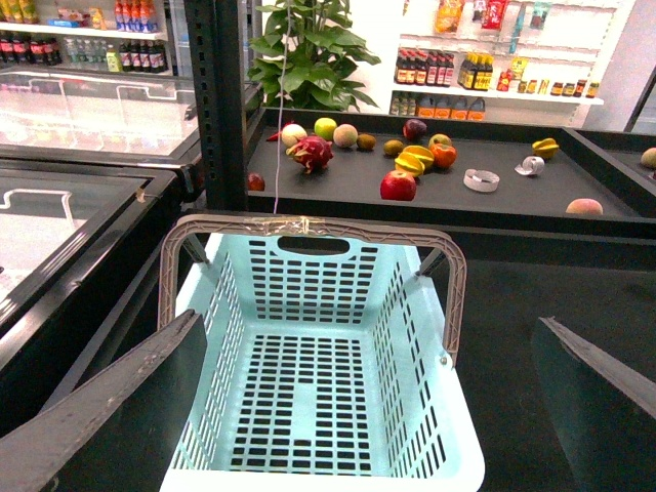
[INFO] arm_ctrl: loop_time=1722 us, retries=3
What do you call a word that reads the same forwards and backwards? A word that reads the same both ways is called a palindrome.
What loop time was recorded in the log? The recorded loop time was 1722 us.
What distance is point (86,422) from the camera at? 2.5 inches
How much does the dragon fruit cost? Can't tell from the photo.
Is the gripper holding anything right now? No, it looks open and empty.
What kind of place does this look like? It looks like a small shop or grocery store, with drinks, snacks and fruit on display.
Which has the larger distance to the camera, point (490,194) or the handle at (309,229)? point (490,194)
Point (647,189) is how far from the camera? 46.2 inches
